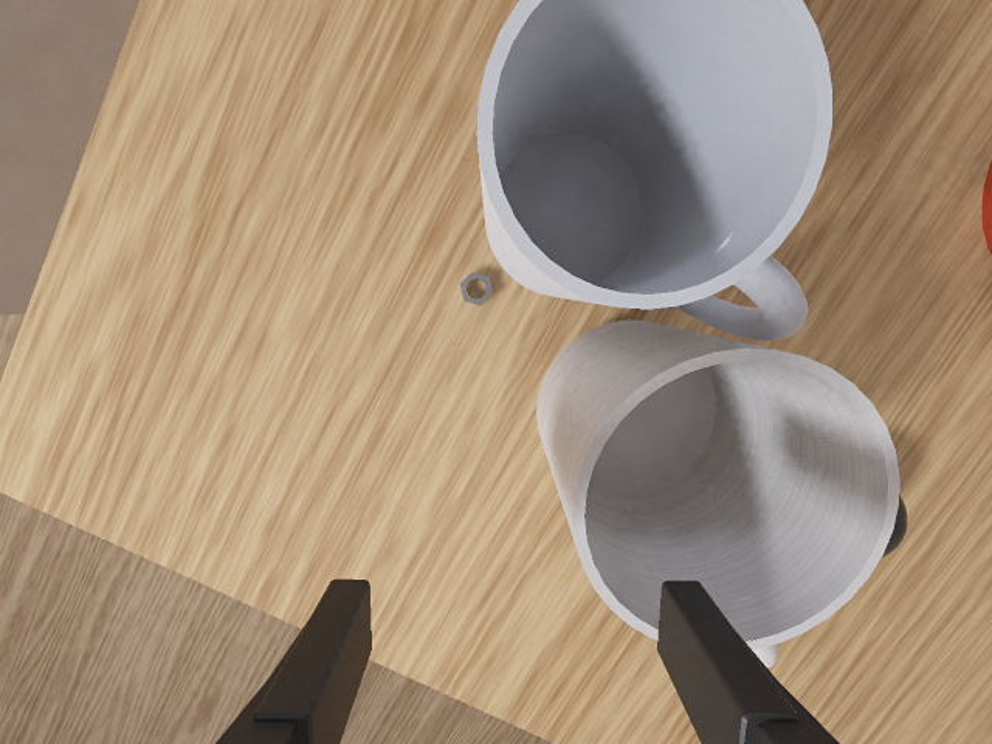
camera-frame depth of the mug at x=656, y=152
about 0.164 m
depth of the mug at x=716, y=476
about 0.195 m
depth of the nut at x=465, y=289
about 0.197 m
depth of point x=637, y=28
about 0.112 m
